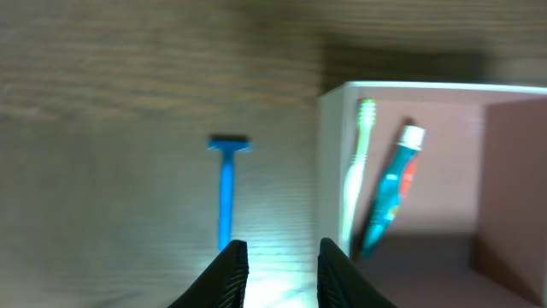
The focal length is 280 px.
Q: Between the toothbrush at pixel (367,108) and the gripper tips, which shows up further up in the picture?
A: The toothbrush at pixel (367,108).
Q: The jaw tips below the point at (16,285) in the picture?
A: No.
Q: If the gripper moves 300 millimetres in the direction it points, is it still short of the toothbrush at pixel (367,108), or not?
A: No.
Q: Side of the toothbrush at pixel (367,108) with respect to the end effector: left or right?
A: Right.
